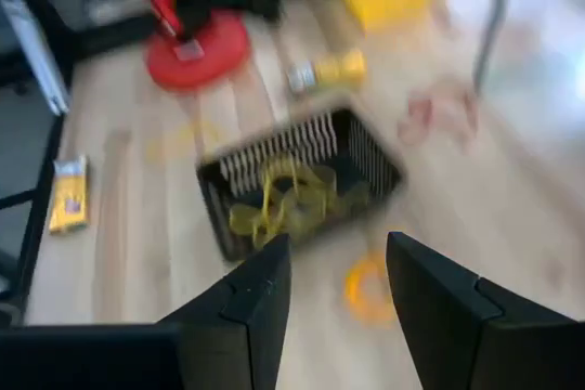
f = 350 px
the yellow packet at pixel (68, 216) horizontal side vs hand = left
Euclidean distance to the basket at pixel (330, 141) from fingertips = 25.6 cm
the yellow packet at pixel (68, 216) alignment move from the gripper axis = 26.4 cm to the left / 9.4 cm down
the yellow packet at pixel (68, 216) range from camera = 36.1 cm
